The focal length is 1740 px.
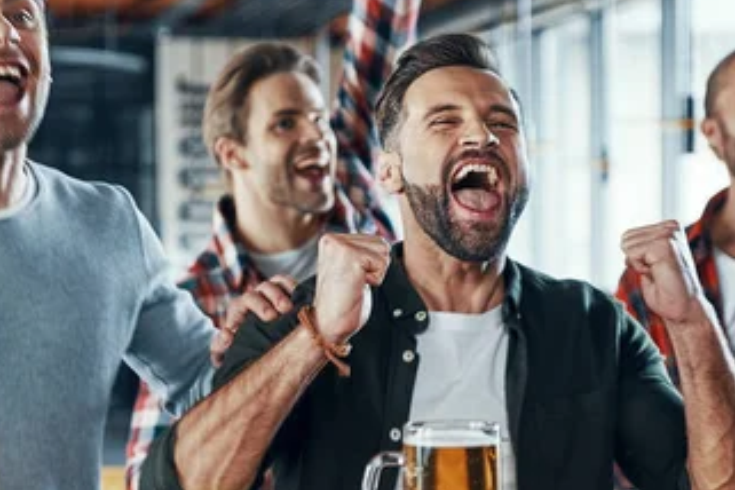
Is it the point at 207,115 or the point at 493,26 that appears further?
the point at 493,26

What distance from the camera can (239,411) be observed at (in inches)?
83.1

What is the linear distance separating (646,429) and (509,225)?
0.34 m

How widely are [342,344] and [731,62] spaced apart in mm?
1788

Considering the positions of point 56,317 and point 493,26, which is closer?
point 56,317

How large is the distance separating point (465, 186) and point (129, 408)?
2.18 m

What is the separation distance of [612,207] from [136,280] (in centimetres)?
980

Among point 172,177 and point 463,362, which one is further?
point 172,177

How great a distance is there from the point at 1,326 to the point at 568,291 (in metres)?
0.78

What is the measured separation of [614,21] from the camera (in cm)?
1185

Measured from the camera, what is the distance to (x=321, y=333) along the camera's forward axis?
2062 mm

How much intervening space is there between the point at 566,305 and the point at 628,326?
13 centimetres

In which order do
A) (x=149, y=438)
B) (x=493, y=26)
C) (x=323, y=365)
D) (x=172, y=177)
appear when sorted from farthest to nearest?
(x=172, y=177), (x=493, y=26), (x=149, y=438), (x=323, y=365)

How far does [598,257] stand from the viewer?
1212cm

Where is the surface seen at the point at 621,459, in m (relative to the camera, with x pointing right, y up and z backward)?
(0.36, -0.30, -2.43)

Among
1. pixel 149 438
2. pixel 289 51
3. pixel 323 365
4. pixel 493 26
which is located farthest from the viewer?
pixel 493 26

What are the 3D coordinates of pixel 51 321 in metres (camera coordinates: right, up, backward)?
(-0.43, -0.10, -2.40)

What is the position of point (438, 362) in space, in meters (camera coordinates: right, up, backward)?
(0.10, -0.16, -2.36)

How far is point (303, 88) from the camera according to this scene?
3715 mm

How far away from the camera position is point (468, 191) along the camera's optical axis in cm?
231

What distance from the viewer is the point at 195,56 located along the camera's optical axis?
54.7 feet

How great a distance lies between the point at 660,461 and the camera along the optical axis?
7.72 ft

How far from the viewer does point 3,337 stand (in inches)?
93.1
